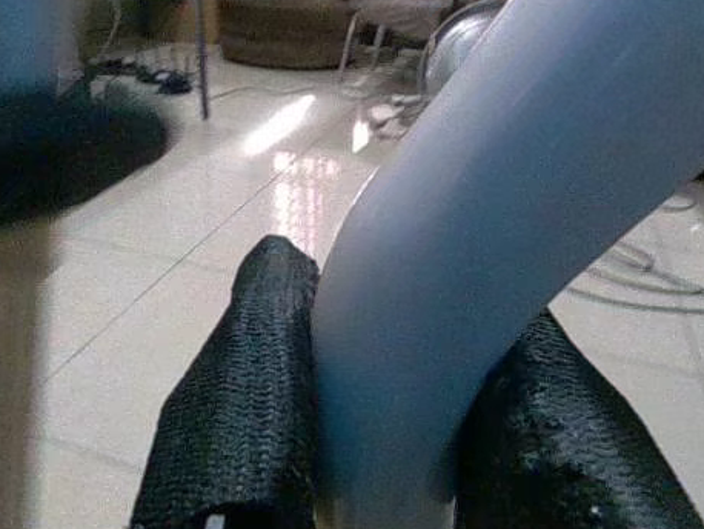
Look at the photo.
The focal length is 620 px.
more remote of pixel column 85, row 455 and pixel column 469, row 414 = pixel column 85, row 455
pixel column 429, row 431 distance to camera (millimeters) = 70
depth reading for pixel column 348, row 340 (millimeters) = 72
camera depth of pixel column 511, row 342 (millimeters) = 67
camera depth of pixel column 414, row 475 (millimeters) = 72
real distance pixel column 85, row 455 to pixel column 374, row 480 (millimeters) = 890
pixel column 374, row 480 observed depth (millimeters) = 72
